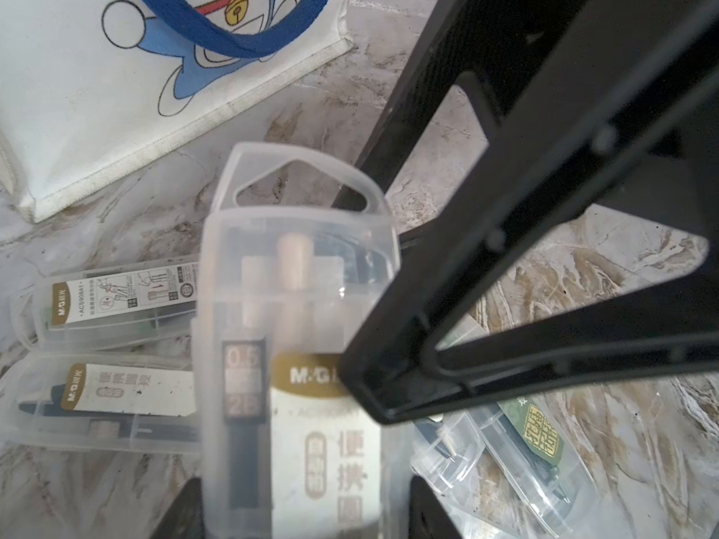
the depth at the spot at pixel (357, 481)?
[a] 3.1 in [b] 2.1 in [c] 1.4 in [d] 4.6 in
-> [a] 3.1 in
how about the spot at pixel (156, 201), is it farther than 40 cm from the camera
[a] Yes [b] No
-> [b] No
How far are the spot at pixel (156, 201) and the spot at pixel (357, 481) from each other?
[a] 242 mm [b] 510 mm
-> [a] 242 mm
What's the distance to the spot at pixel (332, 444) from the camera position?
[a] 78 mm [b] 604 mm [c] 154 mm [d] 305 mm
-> [a] 78 mm
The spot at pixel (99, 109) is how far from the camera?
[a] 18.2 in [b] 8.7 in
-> [b] 8.7 in
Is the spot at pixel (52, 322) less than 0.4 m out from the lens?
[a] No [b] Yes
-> [b] Yes
